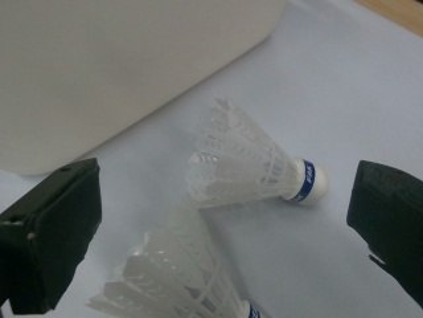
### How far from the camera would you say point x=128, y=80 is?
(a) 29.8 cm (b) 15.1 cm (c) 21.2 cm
b

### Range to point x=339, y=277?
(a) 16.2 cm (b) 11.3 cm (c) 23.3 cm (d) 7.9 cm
a

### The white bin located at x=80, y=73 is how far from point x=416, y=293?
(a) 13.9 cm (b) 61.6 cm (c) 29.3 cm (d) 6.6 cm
a

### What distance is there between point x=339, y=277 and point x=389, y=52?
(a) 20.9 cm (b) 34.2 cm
a

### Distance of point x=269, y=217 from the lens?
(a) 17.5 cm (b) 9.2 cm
a

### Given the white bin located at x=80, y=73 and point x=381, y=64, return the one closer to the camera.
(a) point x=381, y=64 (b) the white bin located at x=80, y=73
b

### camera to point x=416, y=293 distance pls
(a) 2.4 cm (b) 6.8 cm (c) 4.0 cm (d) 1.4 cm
b

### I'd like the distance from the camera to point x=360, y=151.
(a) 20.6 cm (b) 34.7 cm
a

